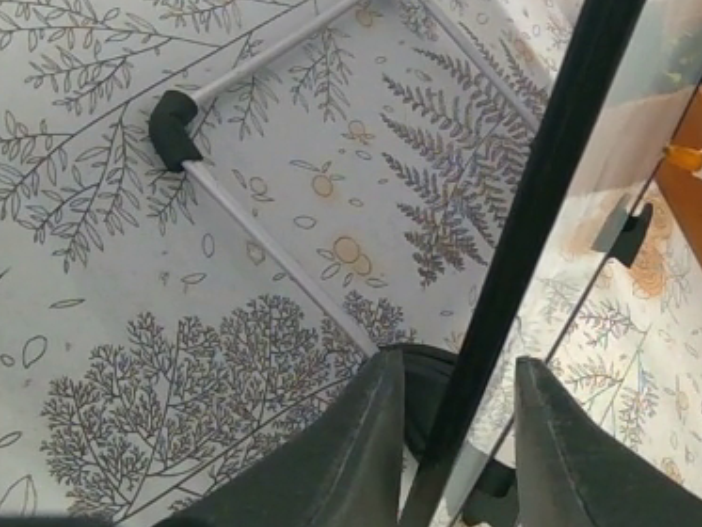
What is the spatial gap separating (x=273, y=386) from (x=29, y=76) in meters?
0.109

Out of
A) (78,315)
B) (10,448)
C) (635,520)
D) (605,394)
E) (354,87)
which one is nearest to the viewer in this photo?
(635,520)

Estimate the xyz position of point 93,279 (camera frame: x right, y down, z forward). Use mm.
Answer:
(-66, 4, 224)

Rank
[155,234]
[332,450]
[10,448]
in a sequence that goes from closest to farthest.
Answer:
[332,450] < [10,448] < [155,234]

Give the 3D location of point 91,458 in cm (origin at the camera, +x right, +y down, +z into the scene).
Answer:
(-6.2, 4.7, 20.7)

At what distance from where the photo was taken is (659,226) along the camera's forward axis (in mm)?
429

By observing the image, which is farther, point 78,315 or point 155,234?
point 155,234

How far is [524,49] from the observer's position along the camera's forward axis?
40.3cm

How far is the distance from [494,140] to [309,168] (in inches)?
4.26

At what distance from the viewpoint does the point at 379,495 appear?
4.05 inches

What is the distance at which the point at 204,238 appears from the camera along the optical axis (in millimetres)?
249

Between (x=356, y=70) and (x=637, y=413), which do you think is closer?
(x=356, y=70)

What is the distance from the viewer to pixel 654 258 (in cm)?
41.3

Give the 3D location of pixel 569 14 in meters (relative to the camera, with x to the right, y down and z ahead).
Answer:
(0.125, -0.143, 0.450)

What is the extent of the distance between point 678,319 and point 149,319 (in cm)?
28.9

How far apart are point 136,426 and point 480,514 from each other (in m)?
0.111

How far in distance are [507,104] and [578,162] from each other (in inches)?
11.56

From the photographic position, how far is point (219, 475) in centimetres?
22.5

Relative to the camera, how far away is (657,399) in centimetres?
36.9

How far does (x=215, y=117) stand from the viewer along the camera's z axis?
268mm

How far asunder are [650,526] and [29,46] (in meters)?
0.219

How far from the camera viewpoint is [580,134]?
0.290 ft

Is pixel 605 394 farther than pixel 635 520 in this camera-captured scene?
Yes
